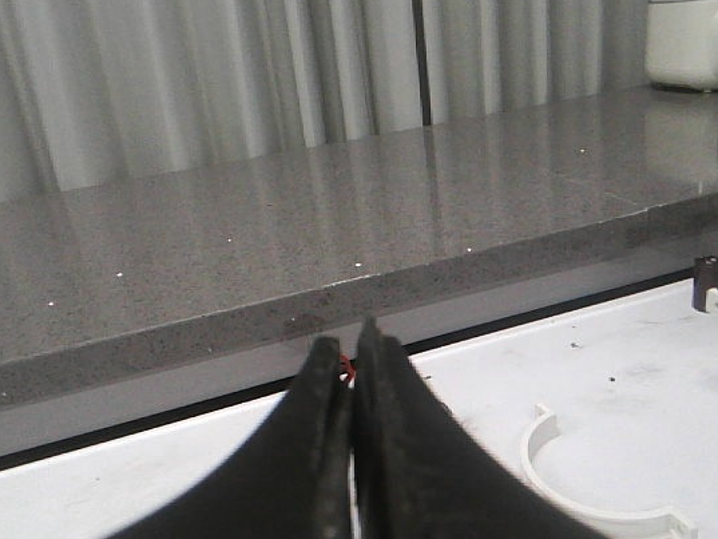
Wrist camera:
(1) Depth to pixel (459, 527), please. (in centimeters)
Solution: about 6.6 cm
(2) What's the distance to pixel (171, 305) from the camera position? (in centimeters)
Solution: about 61.3 cm
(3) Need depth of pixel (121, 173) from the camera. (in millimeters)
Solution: about 1174 mm
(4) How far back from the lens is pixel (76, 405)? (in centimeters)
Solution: about 58.4 cm
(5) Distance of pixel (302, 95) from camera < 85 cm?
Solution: nope
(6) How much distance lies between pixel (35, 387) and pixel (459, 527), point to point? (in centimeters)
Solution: about 57.8 cm
